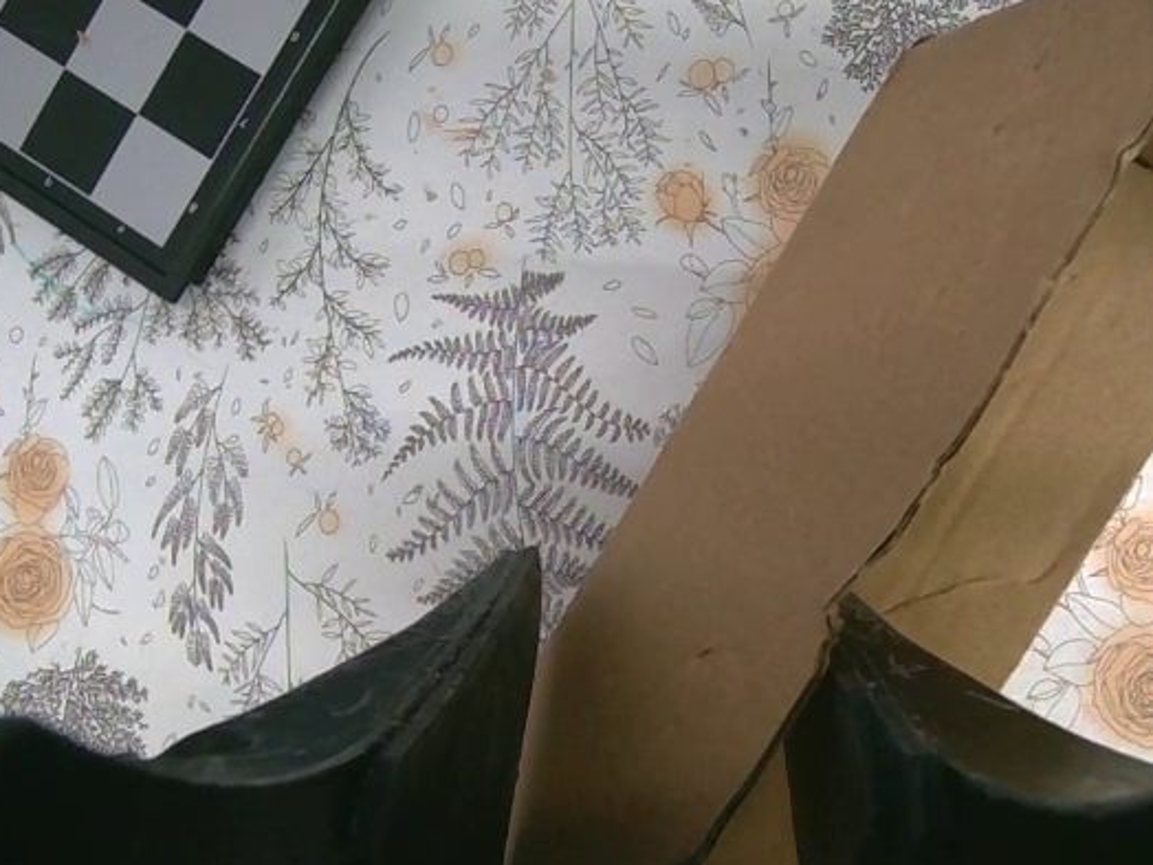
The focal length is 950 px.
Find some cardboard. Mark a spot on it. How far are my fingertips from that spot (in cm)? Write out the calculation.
Where the fingertips would meet: pixel (663, 583), depth ≈ 14.9 cm
Cardboard: pixel (1019, 271), depth ≈ 9.6 cm
Forward = object depth - fingertip depth = 9.6 - 14.9 = -5.3 cm
Right of the fingertips ≈ 3.7 cm
Down from the fingertips ≈ -3.8 cm
Straight-line distance = √(forward² + right² + down²) = √((-5.3)² + 3.7² + (-3.8)²) = 7.5 cm
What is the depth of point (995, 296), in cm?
9.8
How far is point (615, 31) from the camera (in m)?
0.339
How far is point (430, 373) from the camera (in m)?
0.343
